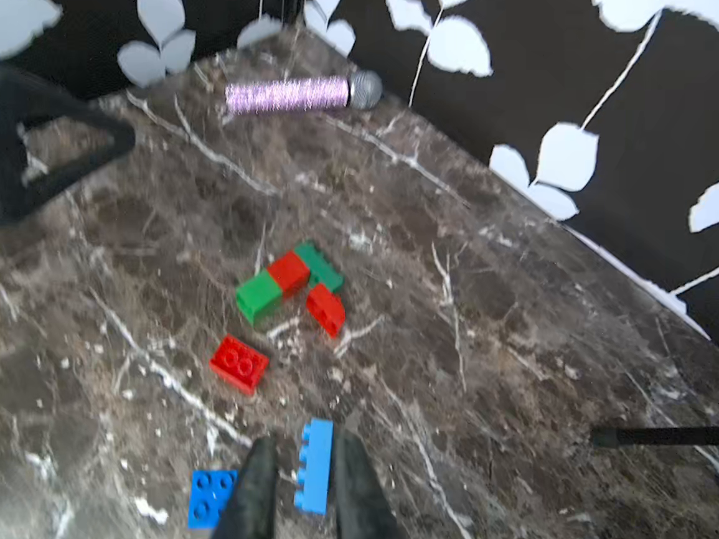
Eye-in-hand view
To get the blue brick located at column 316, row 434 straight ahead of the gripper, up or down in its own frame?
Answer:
Down.
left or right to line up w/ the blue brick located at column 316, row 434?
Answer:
Right.
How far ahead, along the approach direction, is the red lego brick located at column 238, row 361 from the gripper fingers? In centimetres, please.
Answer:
23.8 centimetres.
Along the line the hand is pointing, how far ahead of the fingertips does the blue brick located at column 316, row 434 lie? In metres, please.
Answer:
0.183 metres.
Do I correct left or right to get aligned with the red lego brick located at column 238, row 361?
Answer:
Left.
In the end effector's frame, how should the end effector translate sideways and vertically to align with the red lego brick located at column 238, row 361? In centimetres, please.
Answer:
6.2 centimetres left, then 20.9 centimetres down.
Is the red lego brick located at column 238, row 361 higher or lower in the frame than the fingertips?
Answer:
Higher.
